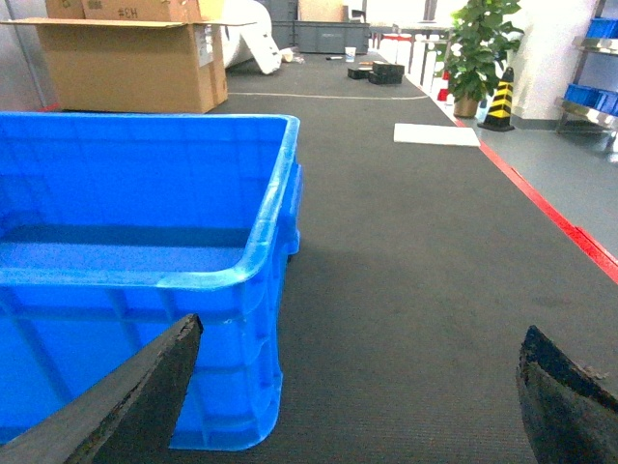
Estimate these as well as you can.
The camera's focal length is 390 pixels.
Operator: What's the z-distance of the white sheet from the camera (millimeters)? Leave out the unit. If it isn't there, say 'n/a'.
Robot: 1023
Operator: How far into the scene is pixel (x=73, y=304), counting from the camera (millimeters)? Leave out the unit.
Robot: 211
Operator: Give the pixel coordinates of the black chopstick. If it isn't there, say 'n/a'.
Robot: n/a
